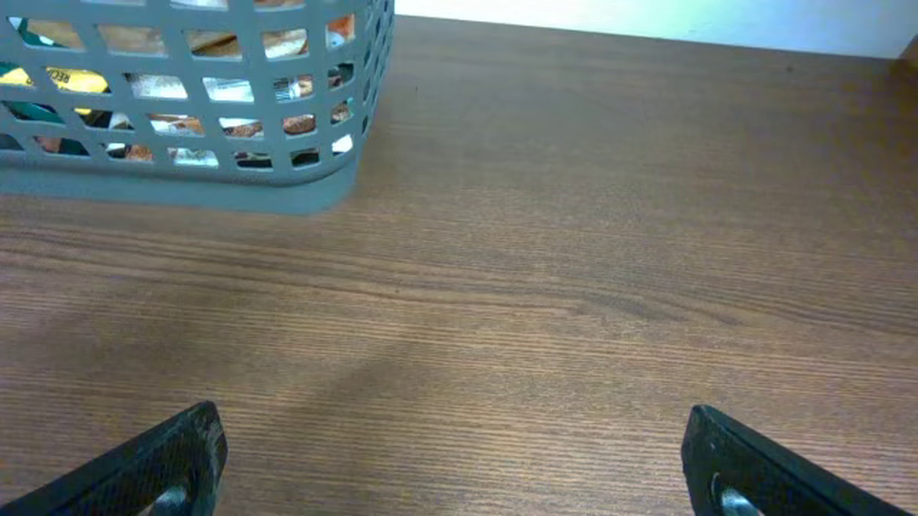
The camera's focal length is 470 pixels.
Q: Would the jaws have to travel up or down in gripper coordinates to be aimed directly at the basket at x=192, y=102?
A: Up.
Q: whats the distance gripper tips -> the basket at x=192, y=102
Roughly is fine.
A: 0.22 meters.
